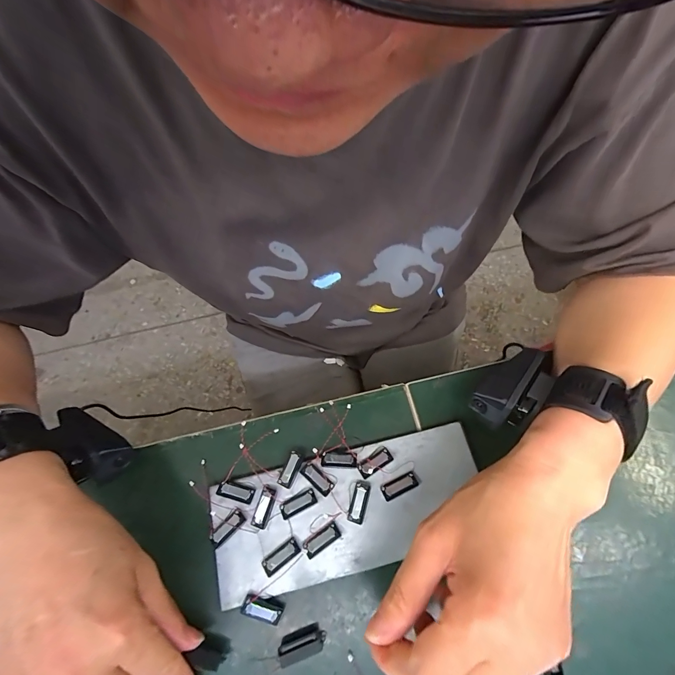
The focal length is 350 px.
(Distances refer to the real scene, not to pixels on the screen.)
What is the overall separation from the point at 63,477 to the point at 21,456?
0.03 m

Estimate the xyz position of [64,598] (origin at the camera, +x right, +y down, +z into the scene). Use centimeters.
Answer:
(-14.3, 13.6, 18.3)

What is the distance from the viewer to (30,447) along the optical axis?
0.730 ft

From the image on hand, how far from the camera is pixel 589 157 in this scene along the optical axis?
0.22m

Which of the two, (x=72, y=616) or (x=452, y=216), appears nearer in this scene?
(x=72, y=616)

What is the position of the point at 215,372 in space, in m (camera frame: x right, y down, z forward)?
(-0.371, 0.107, 1.063)

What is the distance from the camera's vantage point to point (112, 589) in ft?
0.64

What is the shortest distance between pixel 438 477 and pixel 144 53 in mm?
317

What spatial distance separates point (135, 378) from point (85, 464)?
0.93 metres

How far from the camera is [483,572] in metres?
0.16

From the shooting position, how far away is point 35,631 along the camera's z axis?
17.8 centimetres

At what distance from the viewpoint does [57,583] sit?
186 millimetres

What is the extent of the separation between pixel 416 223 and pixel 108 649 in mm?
324

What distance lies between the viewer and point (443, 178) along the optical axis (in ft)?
0.81

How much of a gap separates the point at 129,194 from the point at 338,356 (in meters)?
0.30

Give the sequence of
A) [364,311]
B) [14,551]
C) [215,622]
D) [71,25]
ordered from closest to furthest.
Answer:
[71,25]
[14,551]
[215,622]
[364,311]

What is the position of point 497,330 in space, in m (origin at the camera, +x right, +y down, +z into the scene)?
(0.499, -0.021, 1.086)

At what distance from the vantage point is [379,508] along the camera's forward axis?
260mm

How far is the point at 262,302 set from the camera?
327mm

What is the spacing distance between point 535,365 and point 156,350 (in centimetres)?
110.1

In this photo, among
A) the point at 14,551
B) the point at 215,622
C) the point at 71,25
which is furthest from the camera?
the point at 215,622

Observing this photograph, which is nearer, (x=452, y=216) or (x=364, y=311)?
(x=452, y=216)

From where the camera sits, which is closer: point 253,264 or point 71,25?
point 71,25
